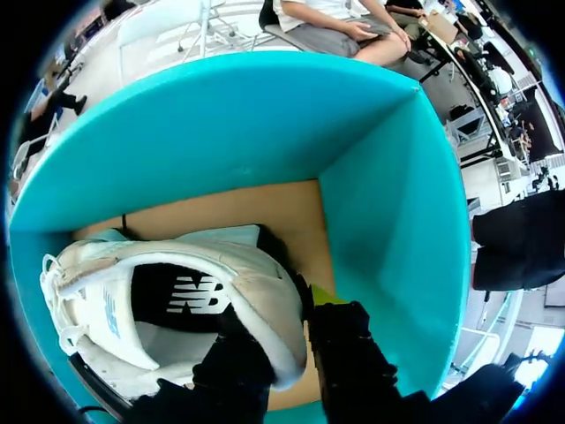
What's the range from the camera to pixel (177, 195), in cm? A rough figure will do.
13 cm

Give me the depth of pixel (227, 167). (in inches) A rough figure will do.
4 in

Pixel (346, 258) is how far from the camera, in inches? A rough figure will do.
6 in

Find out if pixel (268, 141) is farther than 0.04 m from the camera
yes

